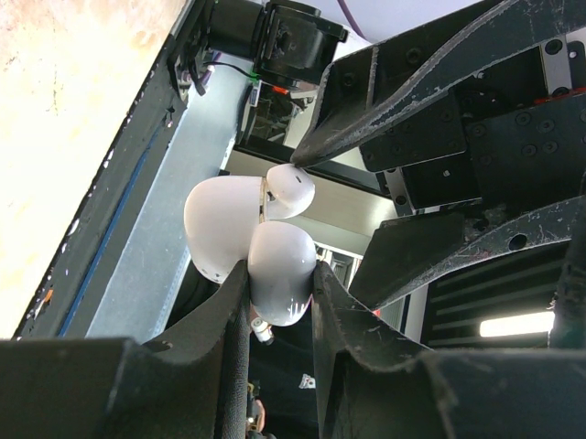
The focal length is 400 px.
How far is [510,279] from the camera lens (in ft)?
10.98

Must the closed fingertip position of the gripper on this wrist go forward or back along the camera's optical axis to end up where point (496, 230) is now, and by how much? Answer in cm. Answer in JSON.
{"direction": "forward", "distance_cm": 2.1}

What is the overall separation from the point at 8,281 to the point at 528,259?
3631 mm

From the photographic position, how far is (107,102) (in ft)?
0.99

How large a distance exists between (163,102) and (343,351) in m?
0.40

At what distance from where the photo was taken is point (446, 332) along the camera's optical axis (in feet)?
13.14

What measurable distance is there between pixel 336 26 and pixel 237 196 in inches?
13.96

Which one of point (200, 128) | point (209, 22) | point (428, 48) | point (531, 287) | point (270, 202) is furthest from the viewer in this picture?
point (531, 287)

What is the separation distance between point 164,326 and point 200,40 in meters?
0.59

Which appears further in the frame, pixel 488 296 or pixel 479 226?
pixel 488 296

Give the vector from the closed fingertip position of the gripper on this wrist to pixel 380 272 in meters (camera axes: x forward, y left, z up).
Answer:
(0.018, -0.040, -0.003)

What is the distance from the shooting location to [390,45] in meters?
0.17

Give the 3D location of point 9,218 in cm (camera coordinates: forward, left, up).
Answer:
(22.5, 16.6, 0.1)

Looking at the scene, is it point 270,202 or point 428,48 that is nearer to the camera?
point 270,202

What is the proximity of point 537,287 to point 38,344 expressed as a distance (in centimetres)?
360.6

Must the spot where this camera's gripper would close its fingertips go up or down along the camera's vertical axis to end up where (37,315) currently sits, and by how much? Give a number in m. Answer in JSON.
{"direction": "down", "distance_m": 0.052}

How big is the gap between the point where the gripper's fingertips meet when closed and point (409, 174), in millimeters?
103

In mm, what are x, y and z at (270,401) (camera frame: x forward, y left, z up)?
(1156, 67, -536)

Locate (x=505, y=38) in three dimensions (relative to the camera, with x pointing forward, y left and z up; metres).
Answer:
(0.146, -0.078, 0.067)

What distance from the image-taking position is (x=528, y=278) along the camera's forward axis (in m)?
3.16

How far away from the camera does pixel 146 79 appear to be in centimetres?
36.2

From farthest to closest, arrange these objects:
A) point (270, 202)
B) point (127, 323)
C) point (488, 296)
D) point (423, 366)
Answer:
point (488, 296) > point (127, 323) > point (270, 202) > point (423, 366)

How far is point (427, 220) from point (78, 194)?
255mm

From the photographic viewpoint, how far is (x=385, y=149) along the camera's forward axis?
0.654ft

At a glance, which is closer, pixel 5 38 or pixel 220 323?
pixel 220 323

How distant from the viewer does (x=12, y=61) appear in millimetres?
191

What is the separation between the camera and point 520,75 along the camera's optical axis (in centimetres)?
17.8
